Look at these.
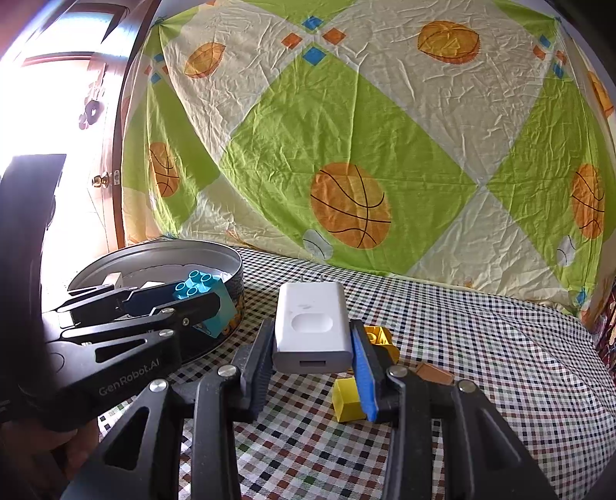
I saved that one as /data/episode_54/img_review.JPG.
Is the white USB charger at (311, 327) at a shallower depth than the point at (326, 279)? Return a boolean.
True
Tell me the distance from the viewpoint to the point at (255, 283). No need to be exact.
40 cm
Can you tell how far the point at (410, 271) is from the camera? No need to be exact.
43 cm
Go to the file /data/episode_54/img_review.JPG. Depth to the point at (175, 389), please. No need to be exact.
7 cm
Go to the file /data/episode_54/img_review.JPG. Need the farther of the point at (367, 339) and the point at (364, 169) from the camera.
The point at (364, 169)
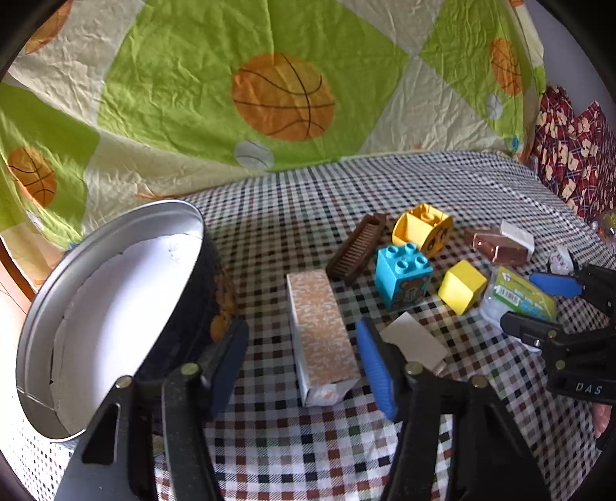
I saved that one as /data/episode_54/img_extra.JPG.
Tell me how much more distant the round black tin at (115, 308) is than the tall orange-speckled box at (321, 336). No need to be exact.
8 cm
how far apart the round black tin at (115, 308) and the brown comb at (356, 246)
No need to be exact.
26 cm
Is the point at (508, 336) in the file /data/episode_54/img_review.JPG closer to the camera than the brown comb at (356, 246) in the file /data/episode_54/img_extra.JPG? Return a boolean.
False
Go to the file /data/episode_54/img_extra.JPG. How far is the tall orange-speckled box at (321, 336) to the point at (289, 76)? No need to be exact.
34 cm
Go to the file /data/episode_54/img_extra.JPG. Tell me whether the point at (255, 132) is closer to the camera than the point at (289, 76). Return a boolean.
False
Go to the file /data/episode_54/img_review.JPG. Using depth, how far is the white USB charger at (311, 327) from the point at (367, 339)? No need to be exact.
3 cm
